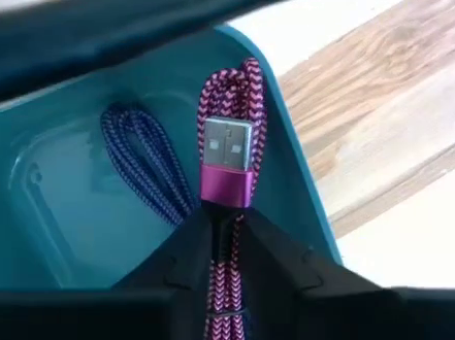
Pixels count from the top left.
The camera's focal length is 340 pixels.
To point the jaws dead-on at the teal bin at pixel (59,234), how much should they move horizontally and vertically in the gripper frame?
left 87 mm / down 45 mm
